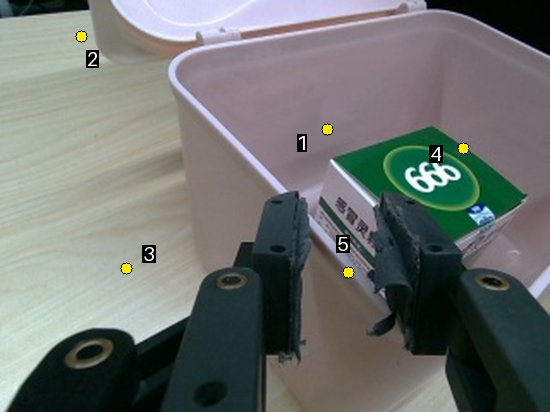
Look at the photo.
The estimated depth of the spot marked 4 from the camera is 21.9 cm.
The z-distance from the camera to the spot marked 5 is 9.0 cm.
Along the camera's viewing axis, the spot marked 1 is 25.8 cm out.
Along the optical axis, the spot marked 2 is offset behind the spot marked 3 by 19.7 cm.
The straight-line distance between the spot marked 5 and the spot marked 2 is 46.3 cm.
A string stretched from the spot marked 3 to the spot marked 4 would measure 21.9 cm.
